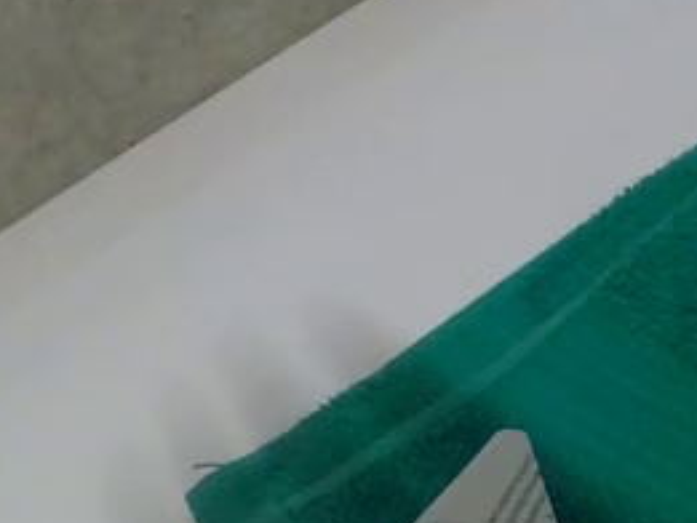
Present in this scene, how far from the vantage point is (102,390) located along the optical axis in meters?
0.379

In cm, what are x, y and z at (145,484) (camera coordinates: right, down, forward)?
(-6.0, 6.6, 31.0)

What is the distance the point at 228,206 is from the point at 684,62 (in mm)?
207

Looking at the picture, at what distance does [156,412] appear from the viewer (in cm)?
34.6

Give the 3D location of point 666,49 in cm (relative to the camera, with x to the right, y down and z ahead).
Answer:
(12.5, -8.4, 41.9)

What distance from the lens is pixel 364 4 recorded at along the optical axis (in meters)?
0.666

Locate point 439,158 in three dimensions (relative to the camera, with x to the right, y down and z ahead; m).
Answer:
(0.036, -0.042, 0.425)

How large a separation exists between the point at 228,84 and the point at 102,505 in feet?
1.311

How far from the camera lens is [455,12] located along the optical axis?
22.56 inches

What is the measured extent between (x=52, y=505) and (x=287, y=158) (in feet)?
0.750

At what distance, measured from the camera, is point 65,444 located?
357 millimetres

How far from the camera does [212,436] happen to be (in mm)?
316

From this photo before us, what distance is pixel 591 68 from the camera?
43.2 centimetres

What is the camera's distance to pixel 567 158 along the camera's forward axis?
37.6 centimetres

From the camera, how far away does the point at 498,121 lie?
16.94 inches
